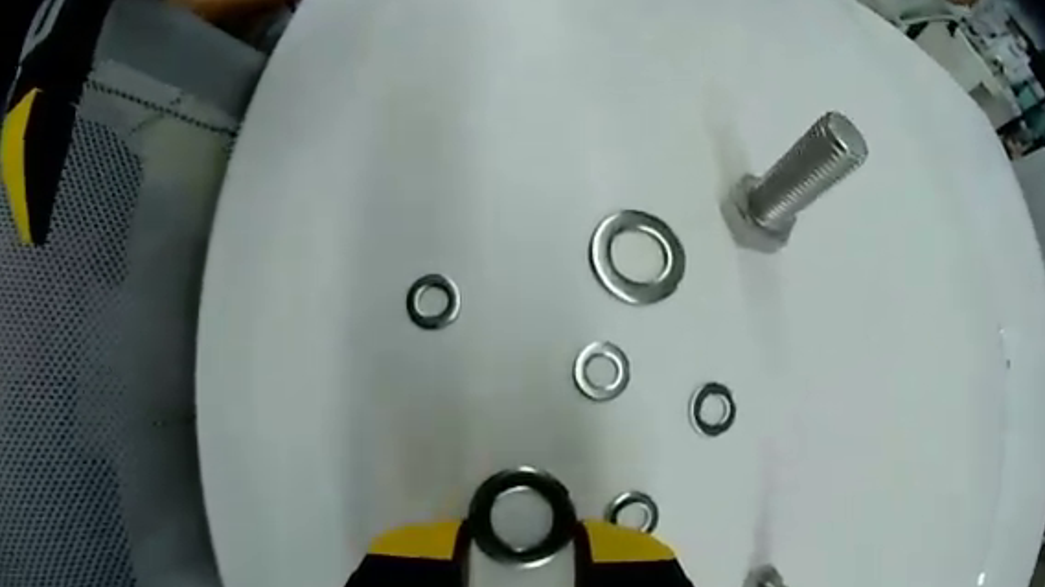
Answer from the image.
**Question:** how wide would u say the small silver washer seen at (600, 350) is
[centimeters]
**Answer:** Roughly 1.9 cm.

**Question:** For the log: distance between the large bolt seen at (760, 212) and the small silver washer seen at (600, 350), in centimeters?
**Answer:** Roughly 8.2 cm in a straight line.

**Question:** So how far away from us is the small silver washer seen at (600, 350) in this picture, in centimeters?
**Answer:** Looks like 12.8 cm.

